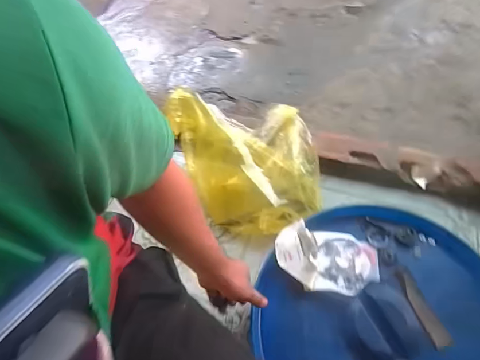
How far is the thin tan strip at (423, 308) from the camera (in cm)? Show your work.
Edges: (396, 268), (446, 347)
Physical size ≈ 17.1 cm
Size in the image = sqrt((446 - 396)^2 + (347 - 268)^2) = 93 px
Focal length ≈ 340 px
Distance = focal length * physical size / size in the image = 340 * 17.1 / 93 = 62.5 cm
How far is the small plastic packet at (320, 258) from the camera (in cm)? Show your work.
Edges: (274, 246), (379, 276)
Physical size ≈ 21.6 cm
Size in the image = sqrt((379 - 274)^2 + (276 - 246)^2) = 109 px
Distance = focal length * physical size / size in the image = 340 * 21.6 / 109 = 67.4 cm
